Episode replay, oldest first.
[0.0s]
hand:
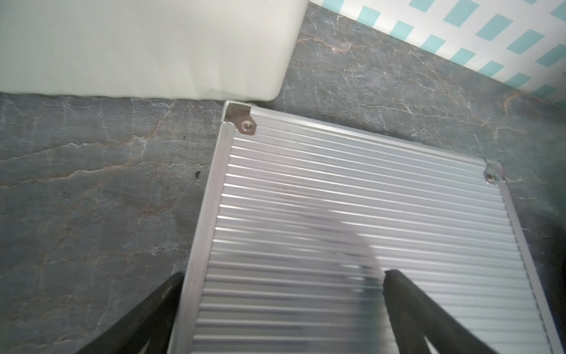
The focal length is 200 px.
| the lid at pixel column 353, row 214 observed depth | 121 mm |
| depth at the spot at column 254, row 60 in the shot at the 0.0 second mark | 140 mm |
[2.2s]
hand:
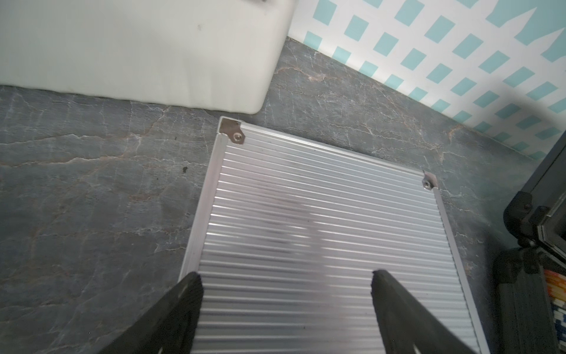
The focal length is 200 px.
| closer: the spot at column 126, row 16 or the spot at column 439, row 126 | The spot at column 126, row 16 |
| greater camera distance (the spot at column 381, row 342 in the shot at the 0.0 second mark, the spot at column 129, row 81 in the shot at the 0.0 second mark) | The spot at column 129, row 81 in the shot at the 0.0 second mark |
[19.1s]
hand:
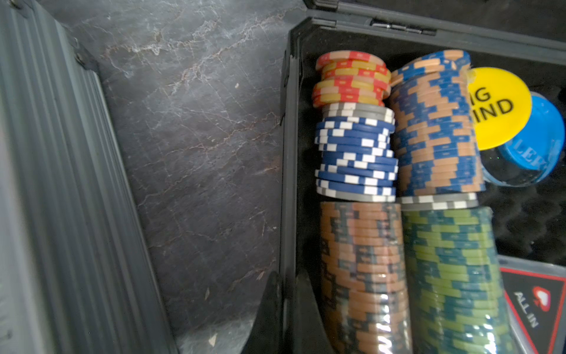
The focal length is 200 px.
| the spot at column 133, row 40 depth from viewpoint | 143 mm |
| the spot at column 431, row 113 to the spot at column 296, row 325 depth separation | 37 mm |
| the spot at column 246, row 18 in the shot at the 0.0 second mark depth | 111 mm |
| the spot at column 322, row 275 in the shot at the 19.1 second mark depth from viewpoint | 94 mm |
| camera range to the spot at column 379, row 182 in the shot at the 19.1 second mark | 89 mm |
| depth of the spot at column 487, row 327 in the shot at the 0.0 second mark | 114 mm |
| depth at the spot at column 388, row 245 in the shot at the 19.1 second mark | 82 mm |
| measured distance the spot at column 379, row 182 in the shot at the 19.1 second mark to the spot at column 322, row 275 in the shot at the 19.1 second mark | 48 mm |
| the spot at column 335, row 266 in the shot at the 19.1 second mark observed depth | 87 mm |
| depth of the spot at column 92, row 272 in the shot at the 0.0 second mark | 123 mm |
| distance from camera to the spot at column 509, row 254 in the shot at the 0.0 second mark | 136 mm |
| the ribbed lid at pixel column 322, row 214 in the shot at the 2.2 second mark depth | 148 mm |
